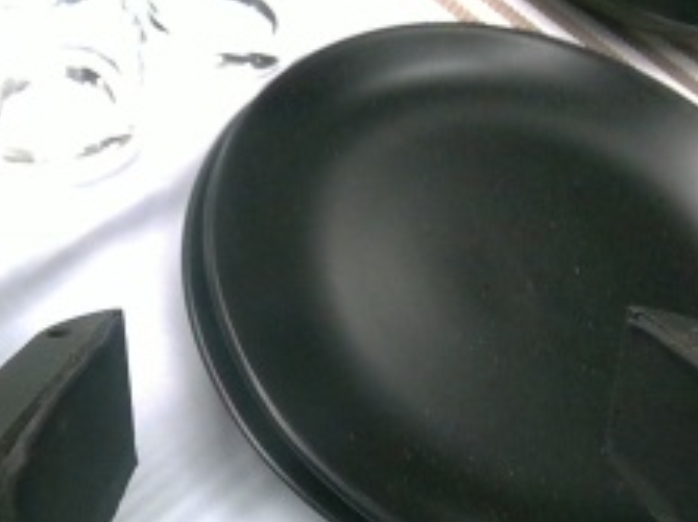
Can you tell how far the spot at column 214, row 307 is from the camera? The spot at column 214, row 307 sits about 7.2 in away.
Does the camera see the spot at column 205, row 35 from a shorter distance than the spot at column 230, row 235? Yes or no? no
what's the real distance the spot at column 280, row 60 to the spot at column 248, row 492 Approximately 7.3 in.
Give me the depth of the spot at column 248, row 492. Estimated at 7.5 in.
